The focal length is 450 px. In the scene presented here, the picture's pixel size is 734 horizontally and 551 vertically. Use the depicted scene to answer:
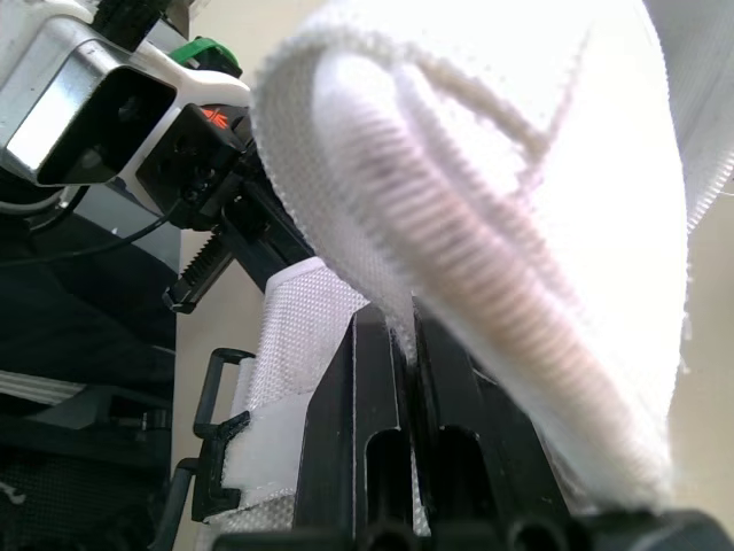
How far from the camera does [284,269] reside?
0.15 meters

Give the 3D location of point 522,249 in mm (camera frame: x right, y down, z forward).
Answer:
(23, -5, 67)

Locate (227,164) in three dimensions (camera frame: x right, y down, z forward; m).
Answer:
(-0.046, -0.038, 0.145)

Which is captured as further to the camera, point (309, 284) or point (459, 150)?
point (309, 284)

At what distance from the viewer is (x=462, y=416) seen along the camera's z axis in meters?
0.07

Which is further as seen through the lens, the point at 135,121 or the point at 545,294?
the point at 135,121

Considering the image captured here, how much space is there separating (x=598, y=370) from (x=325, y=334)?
6.8 cm

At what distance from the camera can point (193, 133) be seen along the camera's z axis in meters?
0.14

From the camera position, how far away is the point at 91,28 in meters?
0.11

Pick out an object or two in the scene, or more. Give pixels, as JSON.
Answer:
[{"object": "white strap", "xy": [517, 207]}]

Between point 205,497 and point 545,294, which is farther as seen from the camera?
point 205,497

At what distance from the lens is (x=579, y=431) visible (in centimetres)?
6.7

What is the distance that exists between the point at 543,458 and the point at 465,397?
0.01 m

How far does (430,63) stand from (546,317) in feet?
0.14

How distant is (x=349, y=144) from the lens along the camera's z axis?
66 millimetres

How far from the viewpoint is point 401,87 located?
0.213 feet

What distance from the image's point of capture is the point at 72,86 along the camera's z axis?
10.9 centimetres

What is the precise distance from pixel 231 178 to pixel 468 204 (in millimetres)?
107
